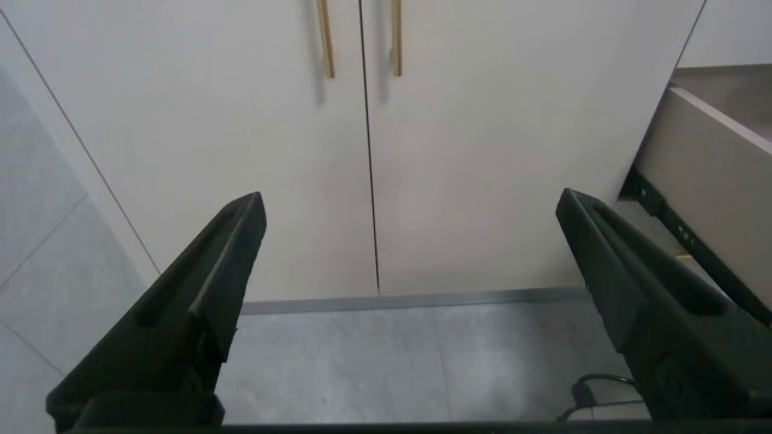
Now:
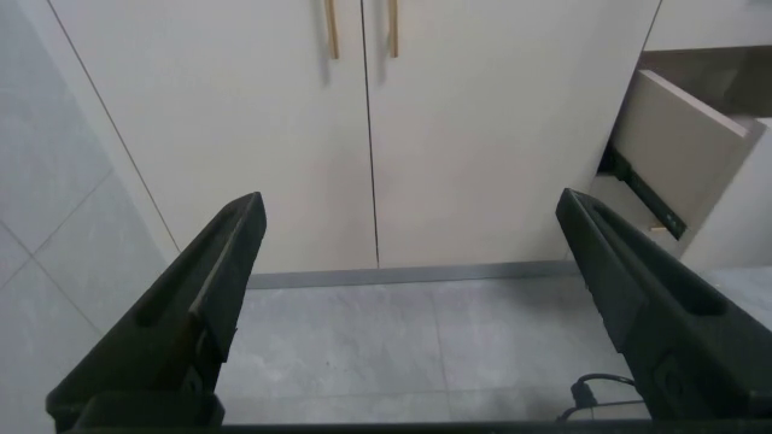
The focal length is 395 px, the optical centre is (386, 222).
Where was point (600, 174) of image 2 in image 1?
[622, 198]
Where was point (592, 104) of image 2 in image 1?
[617, 124]
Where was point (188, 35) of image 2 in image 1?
[164, 50]
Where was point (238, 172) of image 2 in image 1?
[224, 198]
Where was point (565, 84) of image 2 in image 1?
[588, 104]
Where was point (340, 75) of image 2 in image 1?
[337, 94]
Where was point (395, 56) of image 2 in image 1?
[398, 73]
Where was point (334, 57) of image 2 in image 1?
[330, 75]
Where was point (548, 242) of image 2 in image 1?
[563, 265]
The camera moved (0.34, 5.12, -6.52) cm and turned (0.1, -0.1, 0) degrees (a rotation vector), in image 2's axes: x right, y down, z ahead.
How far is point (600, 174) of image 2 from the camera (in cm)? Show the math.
In image 1: (622, 198)
Lens distortion: small
Corrected for the turn = (622, 198) rotated by (-0.1, 0.1, 0) degrees = (623, 199)
Disparity in y = 199 - 174 = 25 px
Pixels from centre = 199 - 222 = -23 px
Depth = (focal length × move down - pixels from centre × move ahead) / disparity = (395 × 5.12 - (-23) × (-6.52)) / 25 = (2022.4 - 149.96) / 25 = 1872.44 / 25 = 74.9 cm
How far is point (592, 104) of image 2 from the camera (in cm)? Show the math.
In image 1: (617, 124)
Lens distortion: small
Corrected for the turn = (617, 124) rotated by (-0.1, 0.1, 0) degrees = (618, 125)
Disparity in x = 618 - 592 = 26 px
Pixels from centre = 618 - 386 = 232 px
Depth = (focal length × move right - pixels from centre × move ahead) / disparity = (395 × 0.34 - 232 × (-6.52)) / 26 = (134.3 - (-1512.64)) / 26 = 1646.94 / 26 = 63.3 cm
